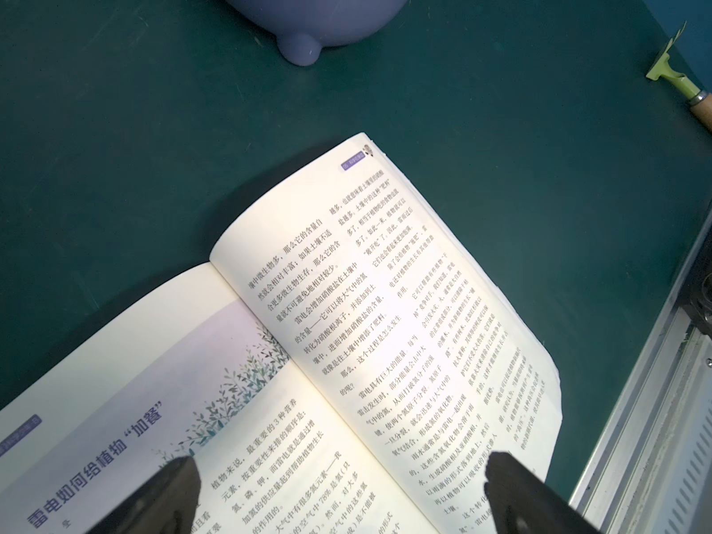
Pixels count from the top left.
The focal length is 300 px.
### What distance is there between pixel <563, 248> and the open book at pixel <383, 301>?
Approximately 222 mm.

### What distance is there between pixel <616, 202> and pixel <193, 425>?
Approximately 442 mm.

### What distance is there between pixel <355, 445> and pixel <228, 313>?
Approximately 106 mm.

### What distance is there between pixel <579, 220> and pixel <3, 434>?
Approximately 451 mm.

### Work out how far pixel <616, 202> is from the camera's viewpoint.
Depth: 342 mm.

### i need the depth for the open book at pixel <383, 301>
About 182 mm from the camera.

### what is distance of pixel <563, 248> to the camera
Looks like 300 mm.

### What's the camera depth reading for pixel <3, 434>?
132 mm or so.

